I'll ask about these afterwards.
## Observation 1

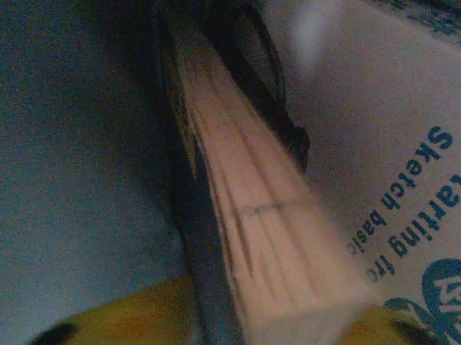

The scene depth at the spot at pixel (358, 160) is 3 inches.
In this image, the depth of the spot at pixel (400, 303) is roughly 3 inches.
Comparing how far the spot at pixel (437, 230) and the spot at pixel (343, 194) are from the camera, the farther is the spot at pixel (343, 194).
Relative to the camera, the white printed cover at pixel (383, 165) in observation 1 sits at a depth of 3 inches.
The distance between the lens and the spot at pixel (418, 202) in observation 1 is 3 inches.
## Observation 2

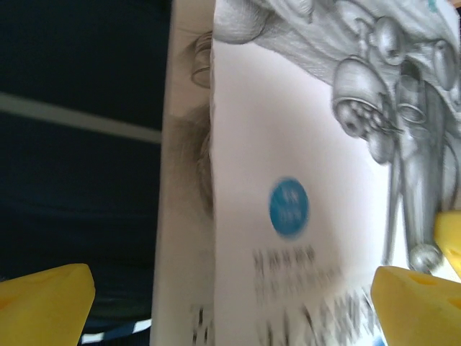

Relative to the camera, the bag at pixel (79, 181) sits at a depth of 7 inches.
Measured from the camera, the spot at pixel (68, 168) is 7 inches away.
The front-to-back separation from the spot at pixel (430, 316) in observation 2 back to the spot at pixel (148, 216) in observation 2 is 5 inches.
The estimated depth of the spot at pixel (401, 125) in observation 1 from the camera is 3 inches.
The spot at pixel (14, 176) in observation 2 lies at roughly 6 inches from the camera.
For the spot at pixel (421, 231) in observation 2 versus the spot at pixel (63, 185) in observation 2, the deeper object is the spot at pixel (63, 185) in observation 2.
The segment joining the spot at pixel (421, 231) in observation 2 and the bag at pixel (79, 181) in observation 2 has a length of 8 inches.
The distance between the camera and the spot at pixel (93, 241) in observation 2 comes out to 7 inches.
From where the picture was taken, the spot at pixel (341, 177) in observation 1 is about 4 inches away.
